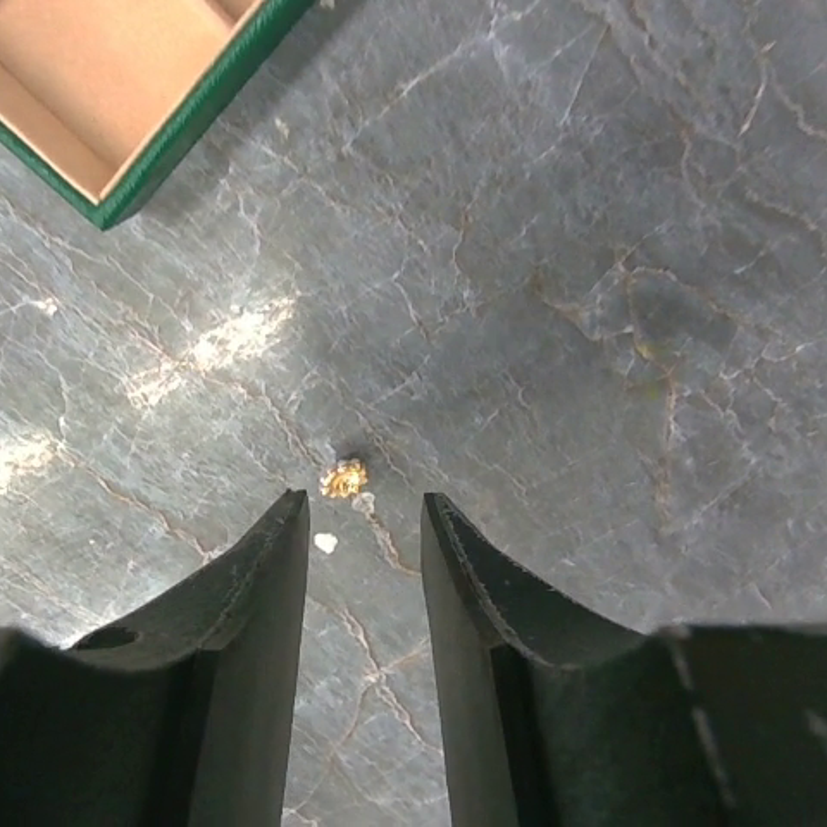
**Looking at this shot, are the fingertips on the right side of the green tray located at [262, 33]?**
Yep.

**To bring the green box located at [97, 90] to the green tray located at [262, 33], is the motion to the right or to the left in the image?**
Right.

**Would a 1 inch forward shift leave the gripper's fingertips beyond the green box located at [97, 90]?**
Nope.

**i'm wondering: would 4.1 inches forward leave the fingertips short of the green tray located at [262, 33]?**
Nope.

